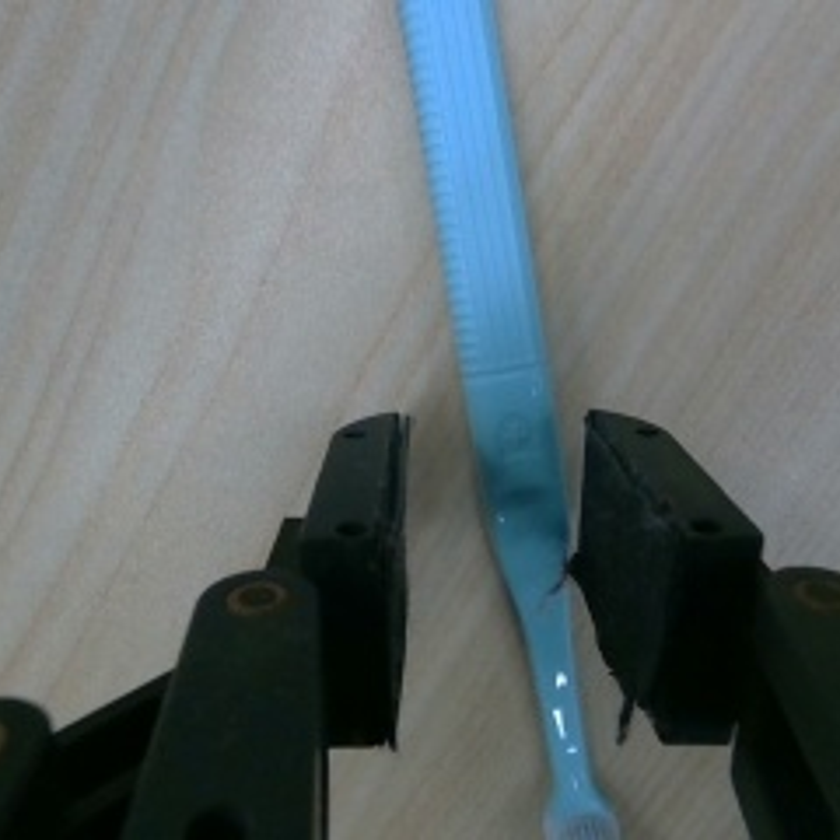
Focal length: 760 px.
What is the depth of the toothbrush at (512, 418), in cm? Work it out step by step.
Real size ≈ 1.2 cm
Endpoints: (470, 425), (554, 413)
Apparent size = √((554 − 470)² + (425 − 413)²) = 85 px
Depth = focal length × real size ÷ apparent size = 760 × 1.2 ÷ 85 = 10.7 cm
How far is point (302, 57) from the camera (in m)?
0.11
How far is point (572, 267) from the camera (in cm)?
11.2
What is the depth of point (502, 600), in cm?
12.5
